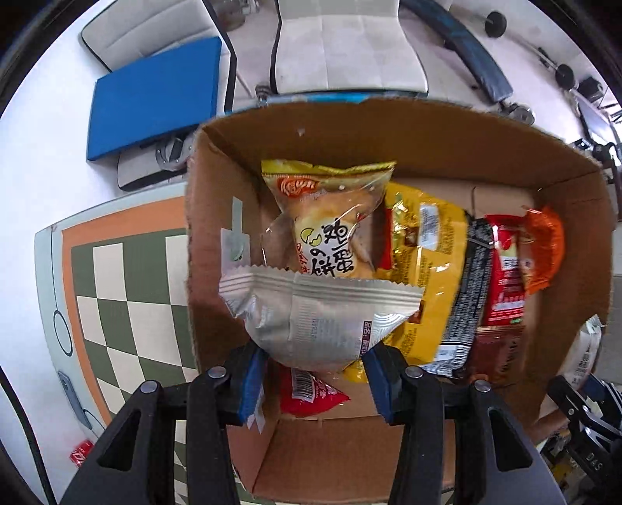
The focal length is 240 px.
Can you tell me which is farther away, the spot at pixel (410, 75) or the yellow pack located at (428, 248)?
The spot at pixel (410, 75)
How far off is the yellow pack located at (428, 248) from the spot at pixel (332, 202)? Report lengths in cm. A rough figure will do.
8 centimetres
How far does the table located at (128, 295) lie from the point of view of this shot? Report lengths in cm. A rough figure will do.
23 centimetres
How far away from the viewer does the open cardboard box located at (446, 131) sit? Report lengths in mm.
106 millimetres
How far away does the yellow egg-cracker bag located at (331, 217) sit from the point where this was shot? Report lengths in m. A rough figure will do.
0.15 metres
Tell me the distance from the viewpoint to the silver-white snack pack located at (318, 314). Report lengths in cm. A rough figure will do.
8 centimetres
